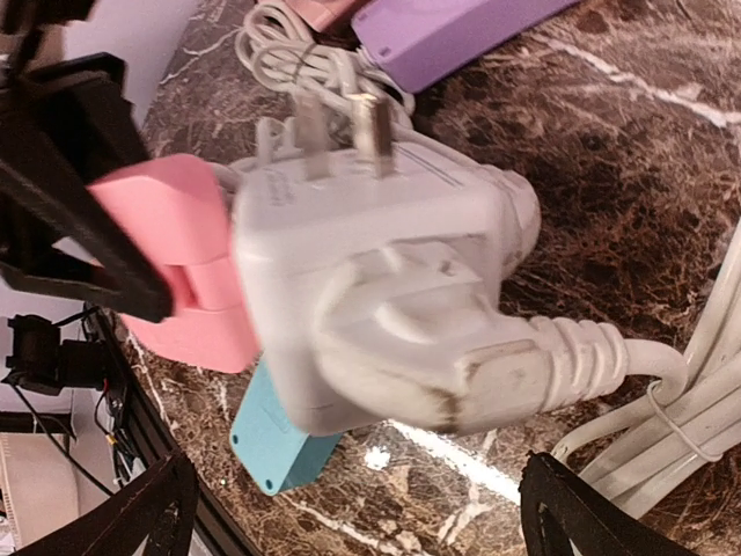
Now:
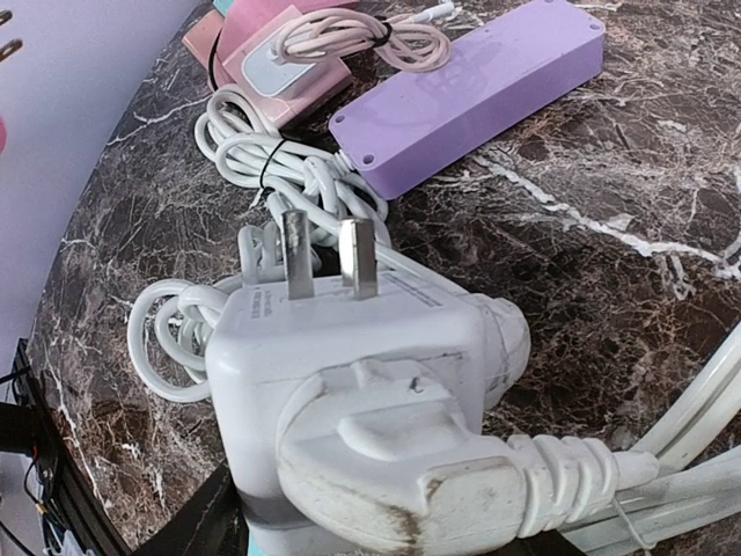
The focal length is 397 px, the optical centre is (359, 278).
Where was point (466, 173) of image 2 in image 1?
[524, 50]
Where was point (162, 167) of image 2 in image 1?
[217, 90]
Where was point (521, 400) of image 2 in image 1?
[597, 276]
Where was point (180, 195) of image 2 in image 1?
[236, 112]
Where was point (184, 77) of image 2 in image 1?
[231, 6]
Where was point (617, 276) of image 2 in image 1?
[691, 145]
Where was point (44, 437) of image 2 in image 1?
[114, 369]
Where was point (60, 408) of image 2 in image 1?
[128, 338]
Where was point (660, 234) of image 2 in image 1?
[733, 104]
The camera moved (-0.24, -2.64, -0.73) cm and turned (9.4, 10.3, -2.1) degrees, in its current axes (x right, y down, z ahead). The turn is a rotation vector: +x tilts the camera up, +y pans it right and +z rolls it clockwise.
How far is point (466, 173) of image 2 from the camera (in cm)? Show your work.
In image 1: (524, 50)
Lens distortion: too large to triangulate
Depth ~ 20.1 cm
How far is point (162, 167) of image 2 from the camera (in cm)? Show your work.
In image 1: (217, 90)
Lens distortion: too large to triangulate
Depth ~ 36.8 cm
